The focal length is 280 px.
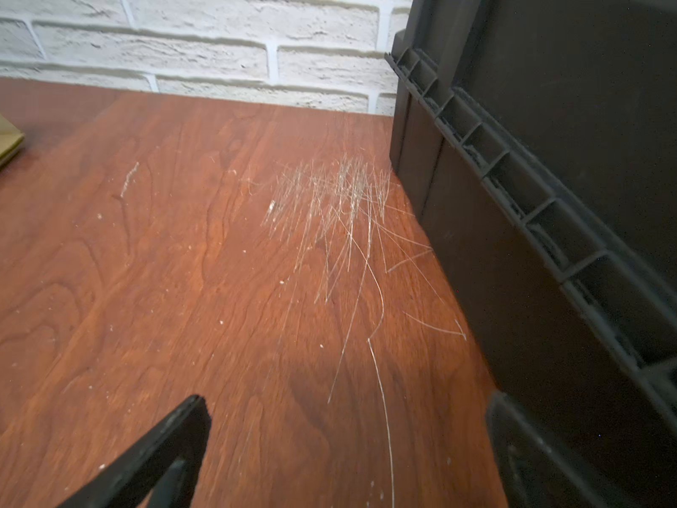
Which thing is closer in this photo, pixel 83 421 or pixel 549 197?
pixel 549 197

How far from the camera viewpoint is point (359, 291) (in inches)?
7.88

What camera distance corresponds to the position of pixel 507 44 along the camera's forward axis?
12.5cm

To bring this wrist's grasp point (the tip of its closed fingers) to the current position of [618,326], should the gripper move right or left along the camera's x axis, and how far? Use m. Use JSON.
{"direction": "right", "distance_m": 0.082}

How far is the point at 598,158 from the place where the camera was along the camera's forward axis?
9.0 centimetres

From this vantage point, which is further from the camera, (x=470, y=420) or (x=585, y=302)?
(x=470, y=420)

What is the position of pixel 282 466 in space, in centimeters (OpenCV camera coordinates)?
(-2.6, 9.4, 13.8)

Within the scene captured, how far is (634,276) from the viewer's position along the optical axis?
0.079 metres

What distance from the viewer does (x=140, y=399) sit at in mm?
156

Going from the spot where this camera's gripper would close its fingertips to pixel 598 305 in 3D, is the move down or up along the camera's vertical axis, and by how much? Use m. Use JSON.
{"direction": "up", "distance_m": 0.034}

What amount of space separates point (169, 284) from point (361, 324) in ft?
0.440

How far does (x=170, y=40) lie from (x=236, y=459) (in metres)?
0.436

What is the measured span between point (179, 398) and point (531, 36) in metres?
0.229

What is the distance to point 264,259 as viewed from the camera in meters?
0.217

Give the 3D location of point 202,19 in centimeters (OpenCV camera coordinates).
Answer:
(-16.1, -26.1, 34.2)

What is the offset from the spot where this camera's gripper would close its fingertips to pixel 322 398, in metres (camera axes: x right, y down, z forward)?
(-0.013, 0.024, 0.061)

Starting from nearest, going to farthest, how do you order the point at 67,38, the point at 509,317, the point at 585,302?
the point at 585,302
the point at 509,317
the point at 67,38

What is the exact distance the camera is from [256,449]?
0.465 feet

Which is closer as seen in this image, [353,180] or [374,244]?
[374,244]

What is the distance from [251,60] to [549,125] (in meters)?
0.374

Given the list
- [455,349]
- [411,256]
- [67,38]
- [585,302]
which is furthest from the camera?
[67,38]

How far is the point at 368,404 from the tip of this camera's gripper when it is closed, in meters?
0.066

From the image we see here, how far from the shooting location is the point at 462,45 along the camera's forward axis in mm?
148

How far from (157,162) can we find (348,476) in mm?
303

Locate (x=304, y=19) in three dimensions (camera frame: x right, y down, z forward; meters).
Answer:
(-0.040, -0.259, 0.336)

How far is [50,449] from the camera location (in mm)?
142

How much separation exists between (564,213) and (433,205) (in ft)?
0.380
